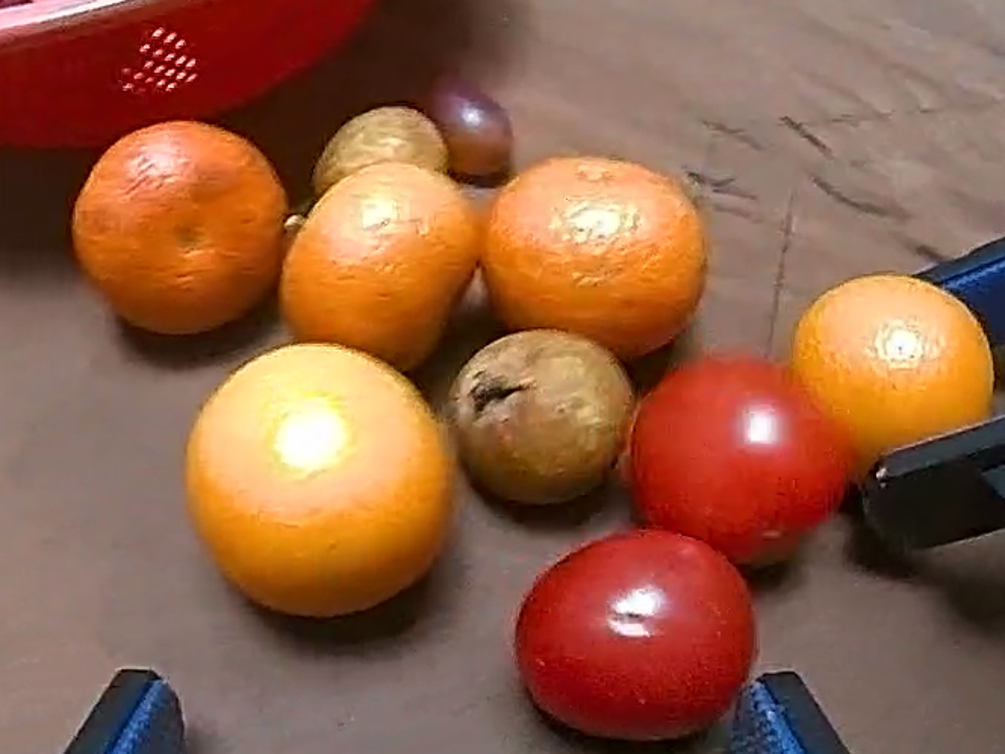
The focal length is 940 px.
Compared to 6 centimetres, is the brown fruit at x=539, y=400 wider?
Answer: Nope.
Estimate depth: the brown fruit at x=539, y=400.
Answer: 13.5 centimetres.
